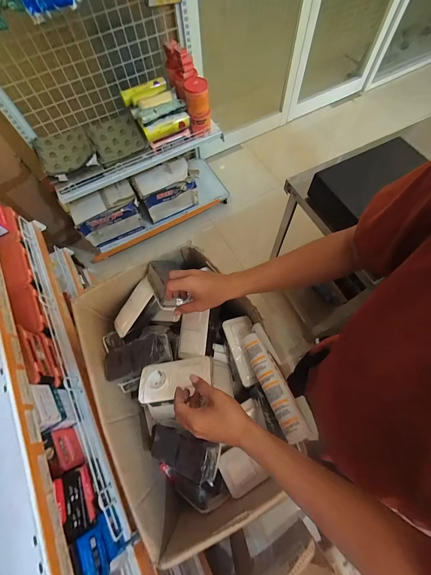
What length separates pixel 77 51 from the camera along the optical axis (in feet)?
3.818

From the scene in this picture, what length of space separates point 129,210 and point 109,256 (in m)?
0.464

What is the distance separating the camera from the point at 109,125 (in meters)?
1.409

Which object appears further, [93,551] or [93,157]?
[93,157]

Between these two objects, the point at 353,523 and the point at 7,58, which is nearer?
the point at 353,523

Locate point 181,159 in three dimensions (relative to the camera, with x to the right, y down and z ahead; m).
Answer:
(-0.205, -0.760, 1.508)

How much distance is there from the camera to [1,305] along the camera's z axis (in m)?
0.481

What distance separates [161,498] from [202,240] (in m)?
1.726

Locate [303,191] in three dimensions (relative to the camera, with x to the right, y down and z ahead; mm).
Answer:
(313, -340, 902)

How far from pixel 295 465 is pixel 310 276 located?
284 mm

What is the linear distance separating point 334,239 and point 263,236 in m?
1.819

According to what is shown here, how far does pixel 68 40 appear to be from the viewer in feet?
3.671

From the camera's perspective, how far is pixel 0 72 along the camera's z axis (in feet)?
3.550

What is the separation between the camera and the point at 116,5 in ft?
3.605

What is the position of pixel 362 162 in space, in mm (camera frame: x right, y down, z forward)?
(472, -404, 816)

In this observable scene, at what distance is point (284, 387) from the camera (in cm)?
47.1

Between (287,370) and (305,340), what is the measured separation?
250 millimetres

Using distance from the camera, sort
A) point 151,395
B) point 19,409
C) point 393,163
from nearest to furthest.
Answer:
point 19,409 < point 151,395 < point 393,163

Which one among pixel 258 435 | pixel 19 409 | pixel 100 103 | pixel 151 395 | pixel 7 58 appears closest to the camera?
pixel 258 435

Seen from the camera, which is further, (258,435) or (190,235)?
(190,235)

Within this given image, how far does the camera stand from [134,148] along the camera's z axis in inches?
49.28

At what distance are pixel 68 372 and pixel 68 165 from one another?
1.038 meters

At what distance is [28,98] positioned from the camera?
1.202 metres
